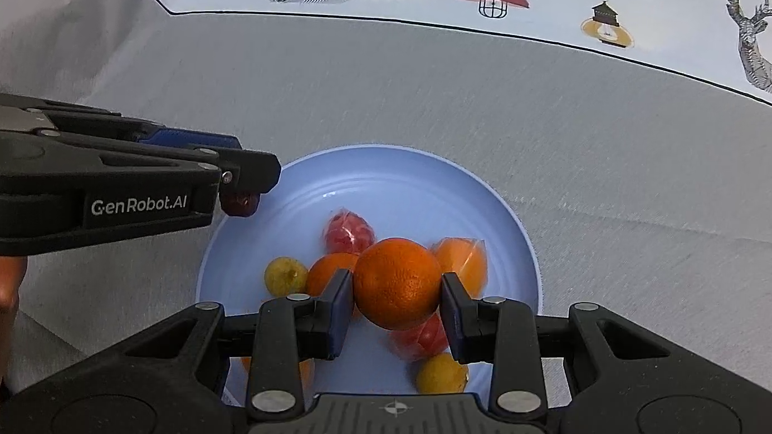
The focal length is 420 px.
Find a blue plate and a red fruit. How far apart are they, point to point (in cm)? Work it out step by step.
Blue plate: pixel (418, 195), depth ≈ 28.4 cm
Red fruit: pixel (346, 233), depth ≈ 23.9 cm
Difference across the image ≈ 4.8 cm
Depth difference = 28.4 - 23.9 = 4.5 cm
Total distance = √(difference across the image² + depth difference²) = √(4.8² + 4.5²) = 6.6 cm
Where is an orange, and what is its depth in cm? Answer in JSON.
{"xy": [396, 273], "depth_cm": 13.4}
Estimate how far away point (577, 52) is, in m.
0.400
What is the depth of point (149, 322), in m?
0.232
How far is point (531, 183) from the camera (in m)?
0.301
